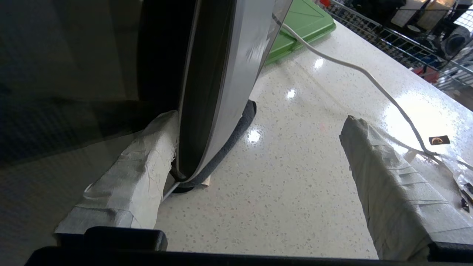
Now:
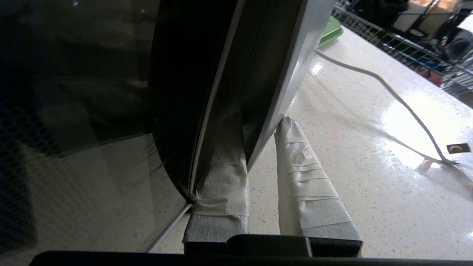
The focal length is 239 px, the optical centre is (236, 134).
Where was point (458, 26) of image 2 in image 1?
[454, 22]
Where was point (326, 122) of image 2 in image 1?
[314, 114]
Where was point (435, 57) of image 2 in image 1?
[430, 52]
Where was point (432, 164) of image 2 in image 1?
[416, 155]
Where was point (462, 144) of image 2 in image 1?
[442, 136]
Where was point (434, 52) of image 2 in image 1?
[430, 48]
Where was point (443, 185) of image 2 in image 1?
[423, 174]
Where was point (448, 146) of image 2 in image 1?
[430, 138]
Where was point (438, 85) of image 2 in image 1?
[434, 80]
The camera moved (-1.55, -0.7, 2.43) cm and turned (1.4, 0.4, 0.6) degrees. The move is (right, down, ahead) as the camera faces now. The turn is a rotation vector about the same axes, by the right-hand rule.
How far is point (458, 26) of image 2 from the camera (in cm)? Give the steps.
Match in image 1: (454, 22)
Lens distortion: too large to triangulate
Estimated depth ≈ 80.8 cm
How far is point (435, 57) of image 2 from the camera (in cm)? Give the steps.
Match in image 1: (430, 52)
Lens distortion: too large to triangulate
Estimated depth ≈ 85.2 cm
